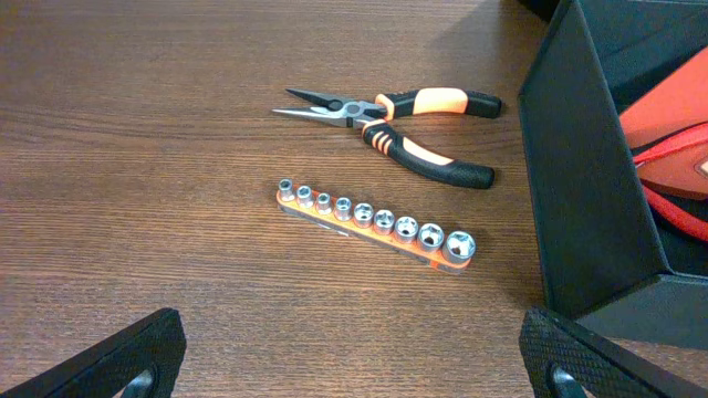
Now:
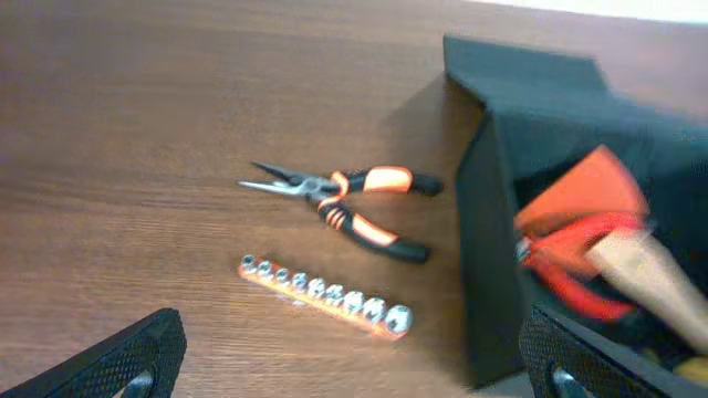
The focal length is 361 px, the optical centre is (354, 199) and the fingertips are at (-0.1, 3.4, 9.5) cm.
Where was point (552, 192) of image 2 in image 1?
[651, 98]
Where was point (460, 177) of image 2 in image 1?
[526, 94]
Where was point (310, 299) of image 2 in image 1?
[356, 226]
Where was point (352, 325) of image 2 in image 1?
[406, 254]
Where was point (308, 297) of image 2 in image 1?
[353, 225]
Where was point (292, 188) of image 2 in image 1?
[332, 113]
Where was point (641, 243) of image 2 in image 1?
out of view
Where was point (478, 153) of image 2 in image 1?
[552, 58]
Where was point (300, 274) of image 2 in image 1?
[343, 199]
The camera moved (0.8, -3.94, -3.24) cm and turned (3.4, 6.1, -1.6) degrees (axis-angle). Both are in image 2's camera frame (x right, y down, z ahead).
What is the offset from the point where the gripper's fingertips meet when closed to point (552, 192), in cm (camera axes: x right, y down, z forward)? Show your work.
Same point in image 1: (651, 98)
Lens distortion: small
With the camera's turn undone = (651, 98) rotated by (-3.4, -6.1, 1.6) degrees = (590, 134)
Parallax in y = 134 - 192 = -58 px
Pixels from centre = 134 - 199 = -65 px
Depth = (focal length * move down - pixels from centre * move ahead) / parallax = (361 * (-3.94) - (-65) * (-3.24)) / (-58) = (-1422.34 - 210.6) / (-58) = -1632.94 / (-58) = 28.2 cm
Right of the camera: about 15.7 cm
Down from the camera: about -0.5 cm
From the fingertips = (right, down, depth) - fingertips = (15.7, -0.5, 28.2) - (-0.1, 3.4, 9.5) = (15.8, -3.9, 18.7) cm
Between the fingers? no
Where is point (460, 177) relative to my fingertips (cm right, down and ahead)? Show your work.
Same point in image 1: (526, 94)
Lens distortion: small
With the camera's turn undone = (526, 94) rotated by (-3.4, -6.1, 1.6) degrees = (481, 125)
Parallax in y = 125 - 177 = -52 px
Pixels from centre = 125 - 199 = -74 px
Depth = (focal length * move down - pixels from centre * move ahead) / parallax = (361 * (-3.94) - (-74) * (-3.24)) / (-52) = (-1422.34 - 239.76) / (-52) = -1662.1 / (-52) = 32.0 cm
Right of the camera = (x - centre x) * depth / focal length = (460 - 354) * 32.0 / 361 = 9.4 cm
Down from the camera = (y - centre y) * depth / focal length = (177 - 199) * 32.0 / 361 = -2.0 cm
From the fingertips = (right, down, depth) - fingertips = (9.4, -2.0, 32.0) - (-0.1, 3.4, 9.5) = (9.5, -5.4, 22.5) cm
Between the fingers? no
